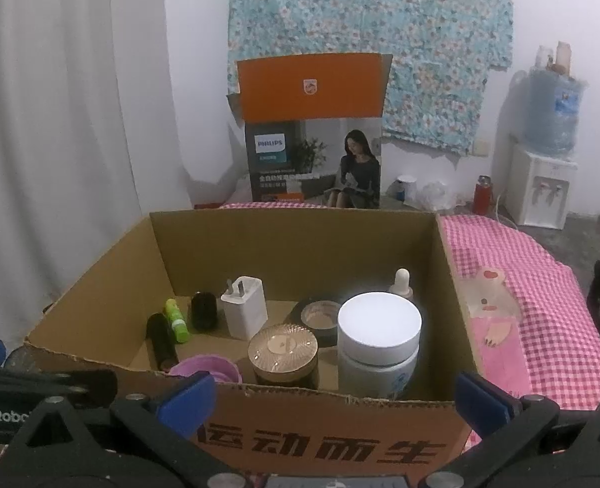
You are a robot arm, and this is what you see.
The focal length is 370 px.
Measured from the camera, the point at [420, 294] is 36 cm away.
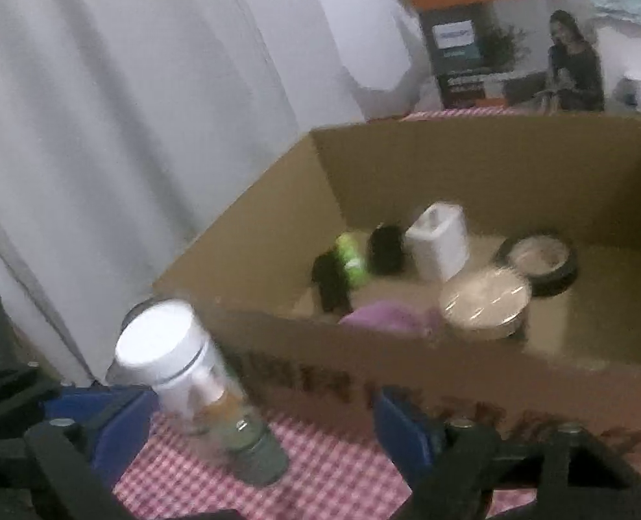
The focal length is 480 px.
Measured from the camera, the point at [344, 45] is 135 cm away.
